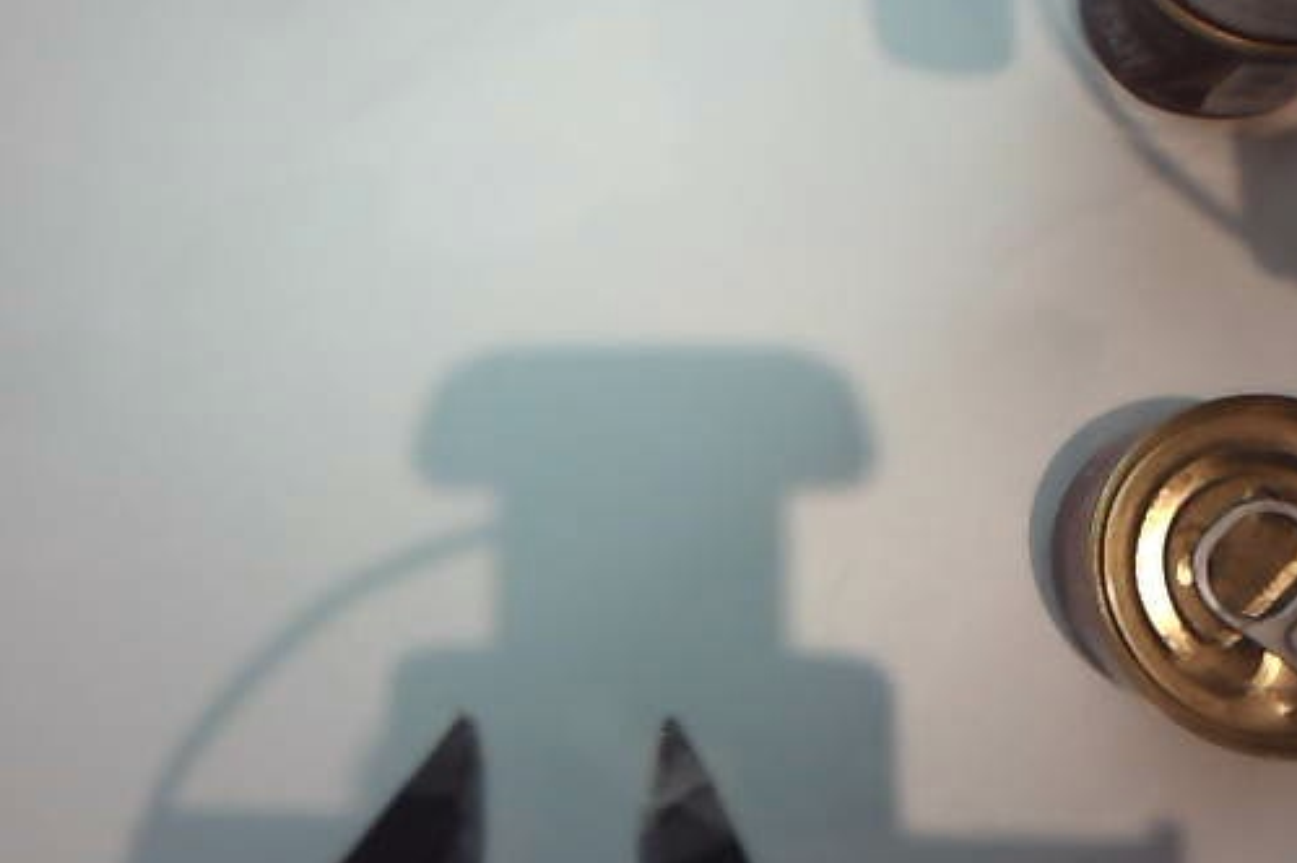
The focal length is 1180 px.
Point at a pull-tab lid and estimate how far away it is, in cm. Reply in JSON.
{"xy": [1274, 560], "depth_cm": 18.2}
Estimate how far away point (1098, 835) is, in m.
0.21
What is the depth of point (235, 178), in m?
0.25
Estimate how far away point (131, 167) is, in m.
0.25
